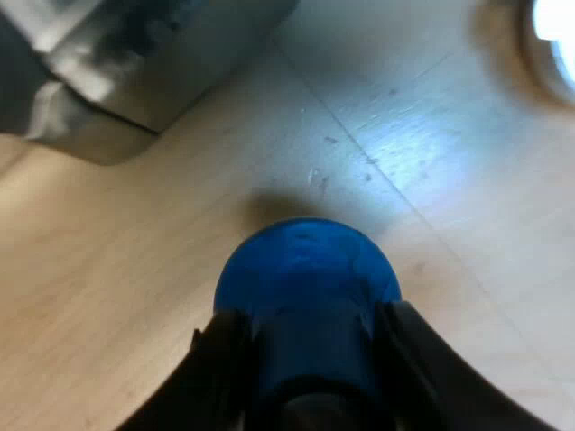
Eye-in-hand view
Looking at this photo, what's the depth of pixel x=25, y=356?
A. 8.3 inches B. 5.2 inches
A
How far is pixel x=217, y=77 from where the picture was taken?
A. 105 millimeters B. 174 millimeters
B
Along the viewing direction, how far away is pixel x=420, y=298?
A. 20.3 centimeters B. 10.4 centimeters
A
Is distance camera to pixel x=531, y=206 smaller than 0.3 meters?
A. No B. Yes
B
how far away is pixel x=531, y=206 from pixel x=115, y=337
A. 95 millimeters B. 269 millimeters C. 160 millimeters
C
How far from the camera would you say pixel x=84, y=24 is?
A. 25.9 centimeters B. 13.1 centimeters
B
